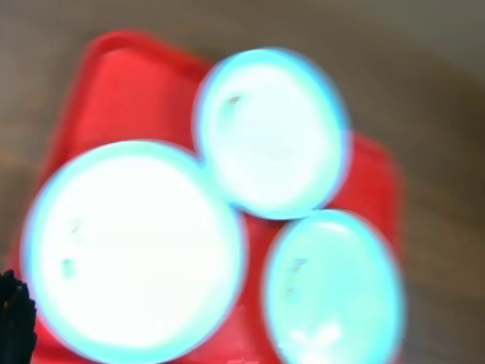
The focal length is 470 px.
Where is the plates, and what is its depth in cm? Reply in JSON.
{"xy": [137, 253], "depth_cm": 40.0}
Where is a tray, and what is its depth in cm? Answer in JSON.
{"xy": [114, 64], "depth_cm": 44.6}
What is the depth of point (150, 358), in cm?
37.2
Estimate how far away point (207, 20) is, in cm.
52.8
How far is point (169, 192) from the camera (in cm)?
43.1
